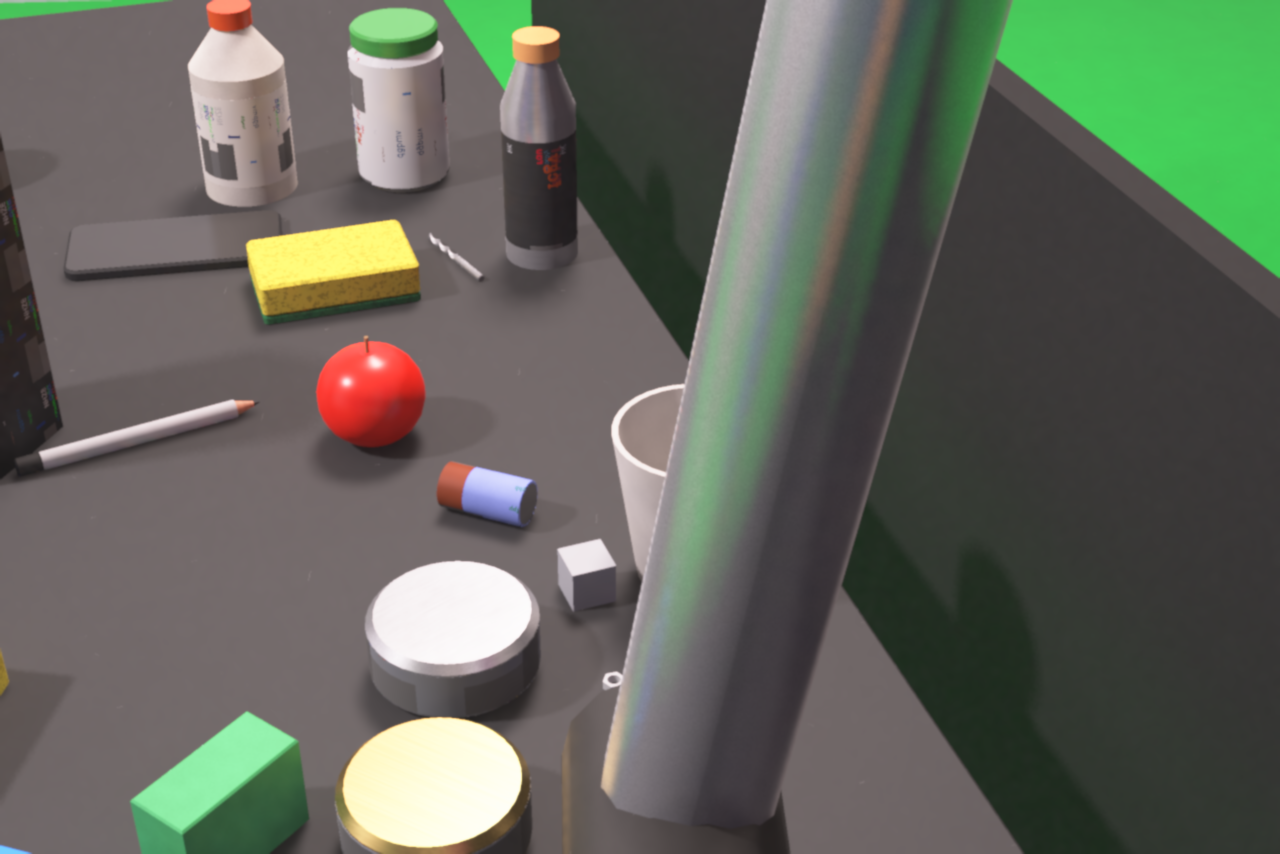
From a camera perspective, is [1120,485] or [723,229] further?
[1120,485]

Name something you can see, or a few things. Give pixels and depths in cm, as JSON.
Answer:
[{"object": "can", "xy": [435, 792], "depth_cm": 76.8}, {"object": "bottle", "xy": [242, 111], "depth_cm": 125.6}]

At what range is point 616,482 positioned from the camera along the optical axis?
40.01 inches

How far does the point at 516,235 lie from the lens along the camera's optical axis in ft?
3.977

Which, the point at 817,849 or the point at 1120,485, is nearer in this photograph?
the point at 817,849

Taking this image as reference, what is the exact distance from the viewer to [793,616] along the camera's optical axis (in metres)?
0.570

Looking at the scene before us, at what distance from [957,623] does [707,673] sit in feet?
1.692

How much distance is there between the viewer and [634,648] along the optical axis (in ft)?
1.990

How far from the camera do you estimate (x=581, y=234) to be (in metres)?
1.264

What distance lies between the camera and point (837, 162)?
480 mm

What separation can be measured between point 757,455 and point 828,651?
383mm

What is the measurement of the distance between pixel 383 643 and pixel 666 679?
0.947 feet

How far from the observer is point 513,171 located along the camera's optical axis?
118.6 centimetres

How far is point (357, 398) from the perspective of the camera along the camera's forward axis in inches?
39.66

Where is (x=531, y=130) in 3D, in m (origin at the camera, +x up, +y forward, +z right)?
(0.194, 1.163, -0.071)

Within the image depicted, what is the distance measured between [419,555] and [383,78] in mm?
441

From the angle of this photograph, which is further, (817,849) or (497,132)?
(497,132)

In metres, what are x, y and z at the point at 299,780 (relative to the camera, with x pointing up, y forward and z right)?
(-0.156, 0.784, -0.150)
